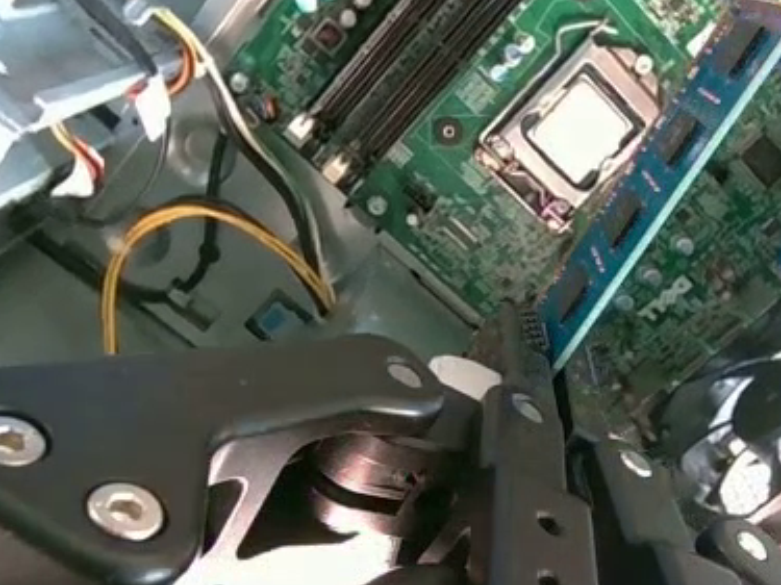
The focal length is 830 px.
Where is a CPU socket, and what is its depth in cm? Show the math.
Position in the image: (561, 142)
Opposite edges: (512, 192), (640, 56)
Size in the image = sqrt((640 - 512)^2 + (192 - 56)^2) = 187 px
Real size ≈ 7.2 cm
Depth = focal length * real size / size in the image = 830 * 7.2 / 187 = 32.0 cm
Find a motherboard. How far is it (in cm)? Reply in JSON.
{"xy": [473, 73], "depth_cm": 32.6}
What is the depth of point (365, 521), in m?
0.12
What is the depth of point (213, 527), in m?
0.10
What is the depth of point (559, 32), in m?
0.32
